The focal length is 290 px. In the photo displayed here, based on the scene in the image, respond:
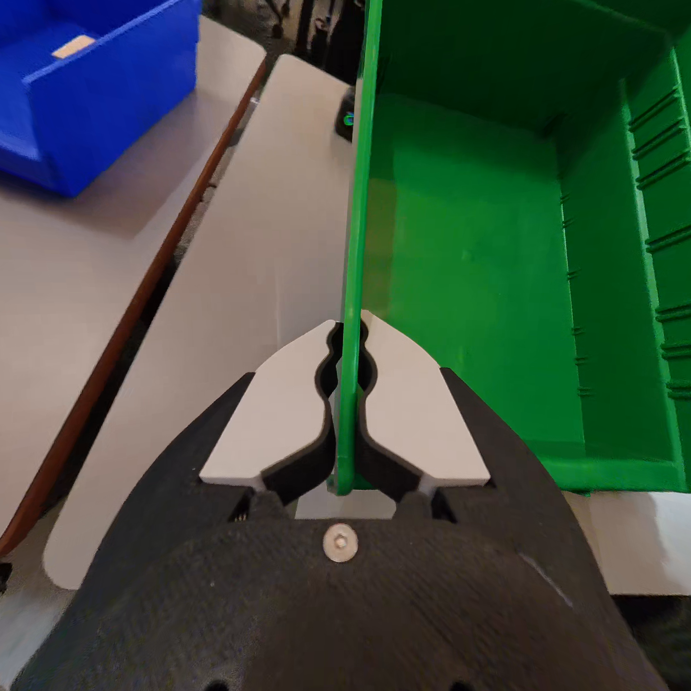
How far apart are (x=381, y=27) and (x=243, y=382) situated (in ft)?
0.811

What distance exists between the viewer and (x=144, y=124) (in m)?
0.332

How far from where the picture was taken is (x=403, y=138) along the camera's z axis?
0.739ft

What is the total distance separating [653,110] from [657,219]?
76 millimetres

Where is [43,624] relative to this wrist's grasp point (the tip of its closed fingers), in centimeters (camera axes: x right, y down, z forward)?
(-22.9, 22.3, 7.7)

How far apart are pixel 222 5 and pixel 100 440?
286.6cm

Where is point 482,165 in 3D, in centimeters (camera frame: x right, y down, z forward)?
(11.2, -14.7, 23.6)

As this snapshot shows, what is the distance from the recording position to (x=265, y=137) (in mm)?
404

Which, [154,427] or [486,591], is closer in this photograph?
[486,591]

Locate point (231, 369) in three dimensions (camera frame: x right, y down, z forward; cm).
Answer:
(-10.1, 2.1, 25.8)

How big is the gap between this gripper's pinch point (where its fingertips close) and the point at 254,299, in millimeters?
180

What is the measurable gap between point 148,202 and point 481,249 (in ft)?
1.077

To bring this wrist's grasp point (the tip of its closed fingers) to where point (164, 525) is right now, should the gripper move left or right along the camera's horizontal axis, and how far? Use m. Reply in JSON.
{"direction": "left", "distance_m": 0.034}

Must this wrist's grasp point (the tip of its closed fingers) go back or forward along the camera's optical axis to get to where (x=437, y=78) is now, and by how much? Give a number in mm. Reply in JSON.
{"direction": "forward", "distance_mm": 73}

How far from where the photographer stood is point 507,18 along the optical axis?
0.184 meters

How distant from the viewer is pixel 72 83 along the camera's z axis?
224 mm

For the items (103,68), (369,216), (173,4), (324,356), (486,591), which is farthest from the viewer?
(173,4)

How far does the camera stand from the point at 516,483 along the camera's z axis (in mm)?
62

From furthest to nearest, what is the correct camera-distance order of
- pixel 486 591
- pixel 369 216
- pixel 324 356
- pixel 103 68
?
pixel 103 68, pixel 369 216, pixel 324 356, pixel 486 591

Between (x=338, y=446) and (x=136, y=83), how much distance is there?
1.338ft

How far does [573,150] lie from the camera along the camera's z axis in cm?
23.6

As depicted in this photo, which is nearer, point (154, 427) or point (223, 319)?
point (154, 427)

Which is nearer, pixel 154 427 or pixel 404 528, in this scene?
pixel 404 528

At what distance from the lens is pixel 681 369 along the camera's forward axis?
6.39 inches

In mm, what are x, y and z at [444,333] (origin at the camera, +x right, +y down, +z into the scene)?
(70, -9, 206)

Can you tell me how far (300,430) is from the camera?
75 millimetres

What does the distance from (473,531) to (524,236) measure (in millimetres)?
247
